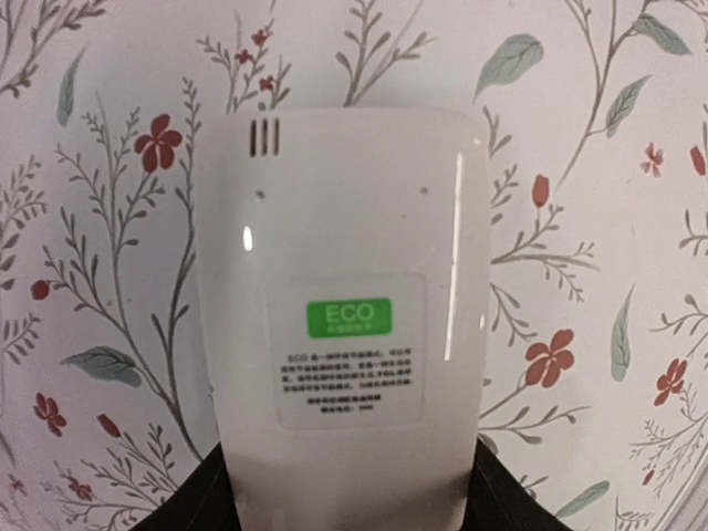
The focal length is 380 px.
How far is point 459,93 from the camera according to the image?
8.5 centimetres

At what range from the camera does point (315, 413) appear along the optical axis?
0.220ft

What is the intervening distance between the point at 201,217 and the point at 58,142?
7.0 cm

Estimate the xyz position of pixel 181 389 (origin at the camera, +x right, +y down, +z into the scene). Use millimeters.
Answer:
(-48, 37, 96)

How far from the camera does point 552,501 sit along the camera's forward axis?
107 millimetres

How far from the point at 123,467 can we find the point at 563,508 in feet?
0.53

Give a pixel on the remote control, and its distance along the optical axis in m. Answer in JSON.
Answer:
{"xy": [343, 332], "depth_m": 0.065}

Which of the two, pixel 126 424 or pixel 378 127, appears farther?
pixel 126 424

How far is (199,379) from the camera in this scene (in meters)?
0.10

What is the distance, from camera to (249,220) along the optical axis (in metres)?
0.06

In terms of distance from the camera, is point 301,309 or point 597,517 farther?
point 597,517

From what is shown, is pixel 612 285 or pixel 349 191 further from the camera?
pixel 612 285

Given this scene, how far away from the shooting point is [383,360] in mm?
66

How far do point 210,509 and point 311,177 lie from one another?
0.07 metres

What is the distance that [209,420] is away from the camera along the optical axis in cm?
9.8

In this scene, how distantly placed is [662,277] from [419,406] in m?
0.09

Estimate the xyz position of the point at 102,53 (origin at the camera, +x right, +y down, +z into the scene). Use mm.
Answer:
(-71, -59, 81)

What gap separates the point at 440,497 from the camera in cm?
7.0
